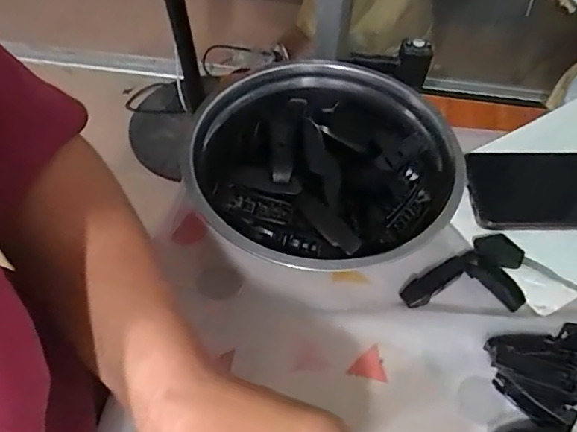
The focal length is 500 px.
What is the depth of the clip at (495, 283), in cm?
37.4
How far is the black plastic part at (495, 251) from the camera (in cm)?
38.5
